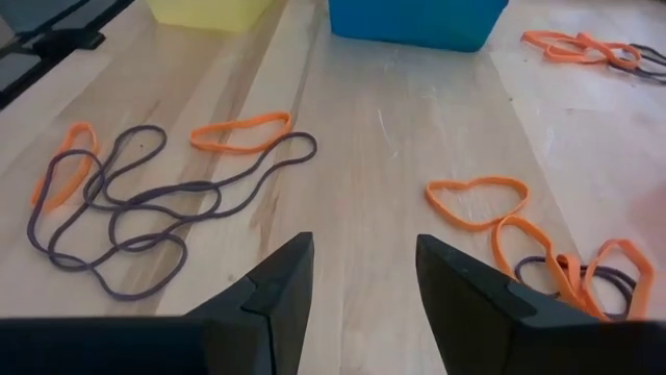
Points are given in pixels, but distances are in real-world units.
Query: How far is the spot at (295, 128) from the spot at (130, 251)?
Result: 0.141 m
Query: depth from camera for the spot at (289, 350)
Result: 0.079 m
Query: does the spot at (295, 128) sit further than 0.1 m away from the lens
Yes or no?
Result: yes
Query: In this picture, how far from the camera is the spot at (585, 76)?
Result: 0.340 m
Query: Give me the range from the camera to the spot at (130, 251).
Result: 0.189 m
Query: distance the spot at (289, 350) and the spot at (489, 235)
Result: 0.168 m
